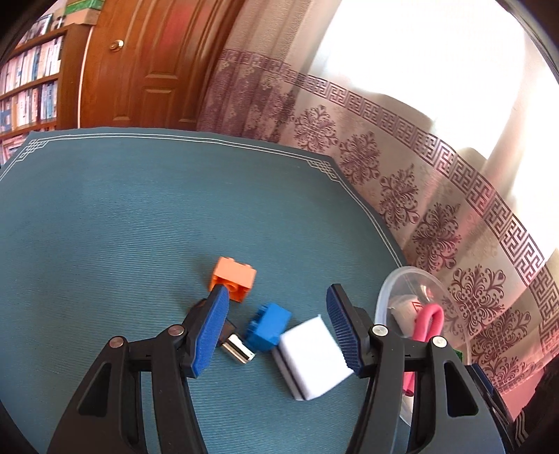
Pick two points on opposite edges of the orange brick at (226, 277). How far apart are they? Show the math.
True size ≈ 3.3 cm
Edges: (212, 272), (252, 287)
Apparent size = √((252 - 212)² + (287 - 272)²) = 43 px
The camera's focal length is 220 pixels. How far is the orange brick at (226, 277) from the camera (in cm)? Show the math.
Distance from the camera = focal length × true size / apparent size = 220 × 3.3 / 43 = 16.9 cm
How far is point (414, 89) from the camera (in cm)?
29.7
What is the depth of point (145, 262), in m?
0.17
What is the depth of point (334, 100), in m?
0.45
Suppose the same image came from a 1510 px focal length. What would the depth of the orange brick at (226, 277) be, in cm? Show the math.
Distance from the camera = focal length × true size / apparent size = 1510 × 3.3 / 43 = 115.9 cm
